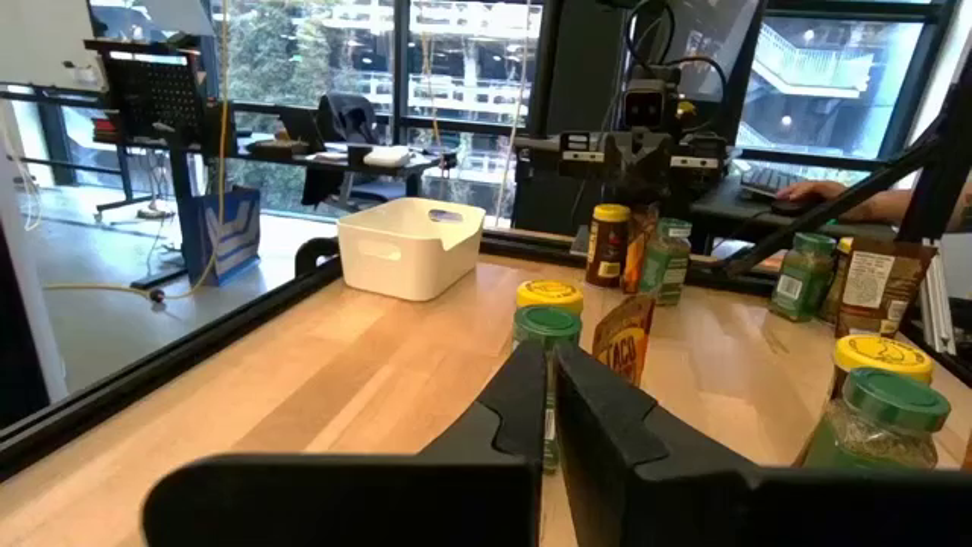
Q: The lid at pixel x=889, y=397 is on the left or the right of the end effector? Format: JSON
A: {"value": "right"}
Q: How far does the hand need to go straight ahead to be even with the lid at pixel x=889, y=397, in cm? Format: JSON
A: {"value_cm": 12.5}
